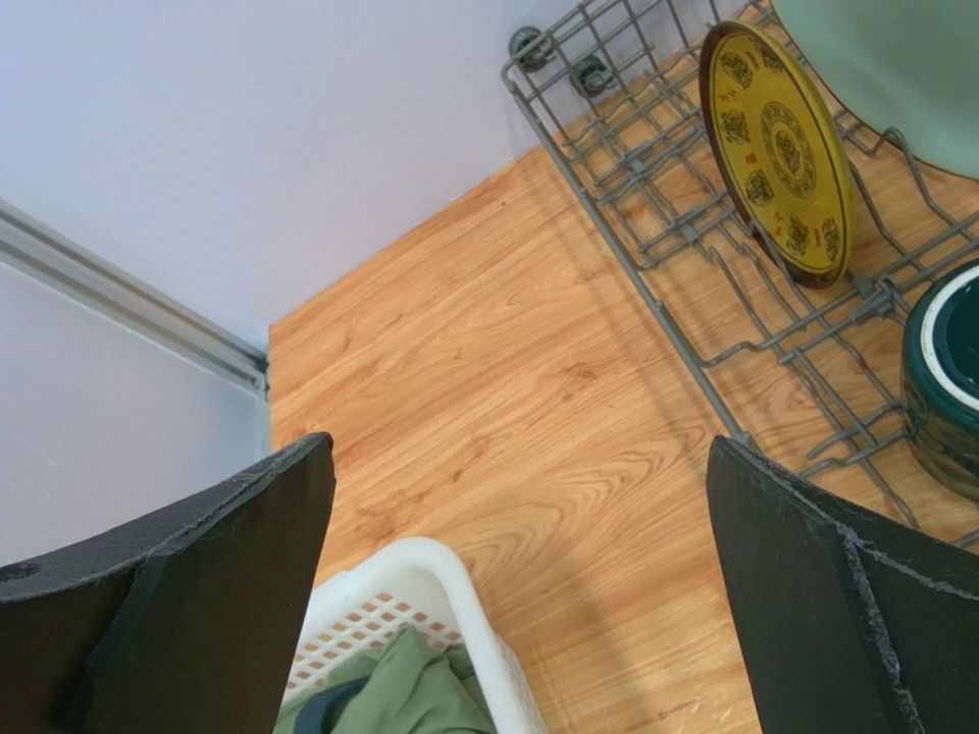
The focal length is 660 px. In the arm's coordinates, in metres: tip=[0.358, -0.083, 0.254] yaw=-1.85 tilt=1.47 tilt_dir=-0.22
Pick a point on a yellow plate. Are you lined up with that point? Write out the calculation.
Yellow plate: pixel (779, 154)
Where the gripper would land if lowered vertically: (769, 643)
Gap right in the image ≈ 0.069 m
Gap up in the image ≈ 0.231 m
Image right, in the arm's axes = (cos(yaw), sin(yaw)) = (cos(-1.85), sin(-1.85)) = (-0.276, -0.961)
Image up, in the arm's axes = (-sin(yaw), cos(yaw)) = (0.961, -0.276)
Move = gap right × image right + gap up × image up = 0.069 × (-0.276, -0.961) + 0.231 × (0.961, -0.276) = (0.203, -0.130) m
New position = tip + move = (0.358, -0.083) + (0.203, -0.130) = (0.561, -0.213) m
Length of the move = √(0.203² + (-0.130)²) = 0.241 m
Lined up (within 0.02 m)? 0.241 ≥ 0.02, so no
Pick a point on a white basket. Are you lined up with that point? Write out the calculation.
White basket: pixel (407, 587)
Where the gripper would land if lowered vertically: (769, 643)
Gap right in the image ≈ -0.155 m
Gap up in the image ≈ 0.026 m
Image right, in the arm's axes = (cos(yaw), sin(yaw)) = (cos(-1.85), sin(-1.85)) = (-0.276, -0.961)
Image up, in the arm's axes = (-sin(yaw), cos(yaw)) = (0.961, -0.276)
Move = gap right × image right + gap up × image up = -0.155 × (-0.276, -0.961) + 0.026 × (0.961, -0.276) = (0.068, 0.142) m
New position = tip + move = (0.358, -0.083) + (0.068, 0.142) = (0.426, 0.059) m
Length of the move = √(0.068² + 0.142²) = 0.157 m
Lined up (within 0.02 m)? 0.157 ≥ 0.02, so no
